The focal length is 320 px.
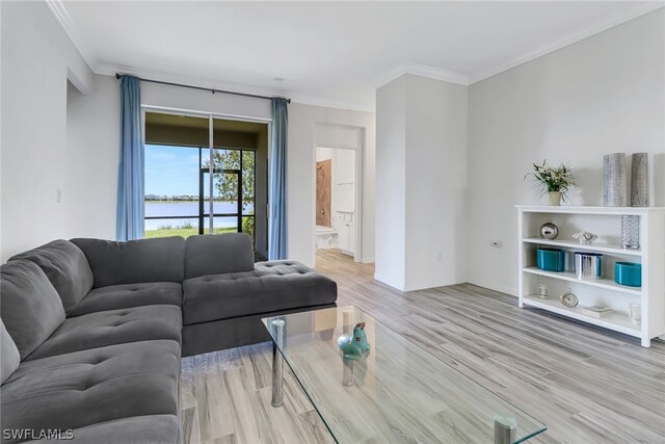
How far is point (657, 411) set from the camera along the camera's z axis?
5.59ft

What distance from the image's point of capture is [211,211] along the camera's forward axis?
472cm

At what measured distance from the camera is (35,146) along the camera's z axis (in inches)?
89.9

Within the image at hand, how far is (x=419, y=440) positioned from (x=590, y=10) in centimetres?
371

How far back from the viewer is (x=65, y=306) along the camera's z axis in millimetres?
1814

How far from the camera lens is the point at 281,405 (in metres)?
1.77

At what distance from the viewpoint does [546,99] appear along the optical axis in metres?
3.46

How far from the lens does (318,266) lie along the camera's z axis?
5.66 m

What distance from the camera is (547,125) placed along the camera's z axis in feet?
11.3

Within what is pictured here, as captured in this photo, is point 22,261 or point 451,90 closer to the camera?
point 22,261

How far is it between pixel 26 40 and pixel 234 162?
2846 mm

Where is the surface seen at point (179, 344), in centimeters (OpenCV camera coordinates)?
(-77, 61, 159)

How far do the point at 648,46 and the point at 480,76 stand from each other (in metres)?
1.70

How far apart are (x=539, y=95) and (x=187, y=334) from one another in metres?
4.16

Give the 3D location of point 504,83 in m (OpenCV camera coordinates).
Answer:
(2.12, -1.70, 3.89)

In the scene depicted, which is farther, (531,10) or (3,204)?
(531,10)

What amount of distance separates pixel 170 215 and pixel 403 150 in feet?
11.0

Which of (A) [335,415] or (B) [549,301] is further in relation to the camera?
(B) [549,301]

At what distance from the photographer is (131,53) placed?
3625 mm

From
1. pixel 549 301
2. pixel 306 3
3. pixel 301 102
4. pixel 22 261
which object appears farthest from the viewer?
pixel 301 102

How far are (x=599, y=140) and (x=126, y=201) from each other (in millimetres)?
5256

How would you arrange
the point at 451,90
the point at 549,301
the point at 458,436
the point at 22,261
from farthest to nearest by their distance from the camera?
1. the point at 451,90
2. the point at 549,301
3. the point at 22,261
4. the point at 458,436

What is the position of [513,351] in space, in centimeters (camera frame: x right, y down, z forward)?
(136, 98, 238)
